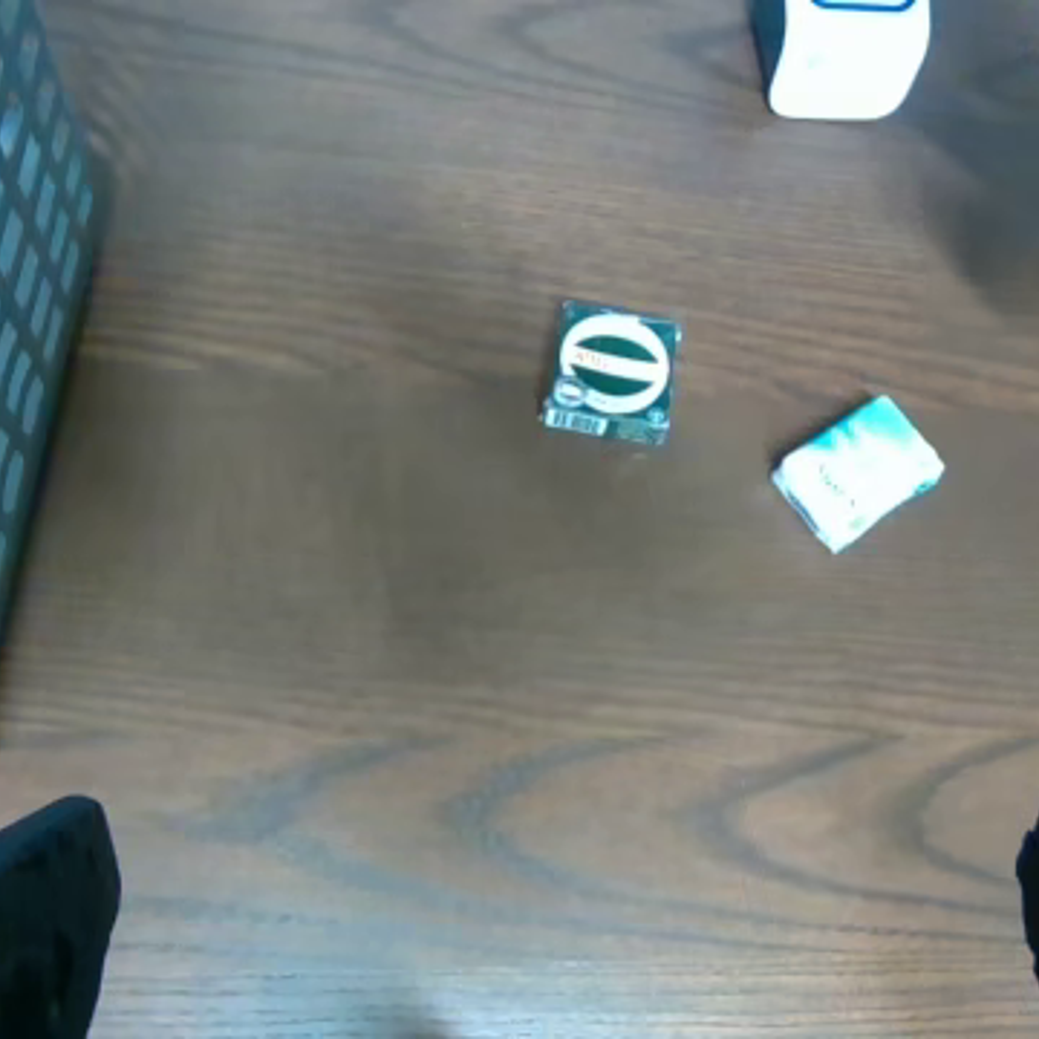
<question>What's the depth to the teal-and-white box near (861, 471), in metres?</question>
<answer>approximately 0.473 metres</answer>
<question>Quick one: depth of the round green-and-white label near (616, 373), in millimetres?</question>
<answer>approximately 477 millimetres</answer>
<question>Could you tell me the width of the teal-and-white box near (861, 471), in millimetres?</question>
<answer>approximately 74 millimetres</answer>
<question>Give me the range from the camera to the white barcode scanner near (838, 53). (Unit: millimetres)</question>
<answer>approximately 543 millimetres</answer>
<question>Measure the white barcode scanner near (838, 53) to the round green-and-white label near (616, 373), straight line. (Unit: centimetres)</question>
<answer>approximately 24.7 centimetres</answer>
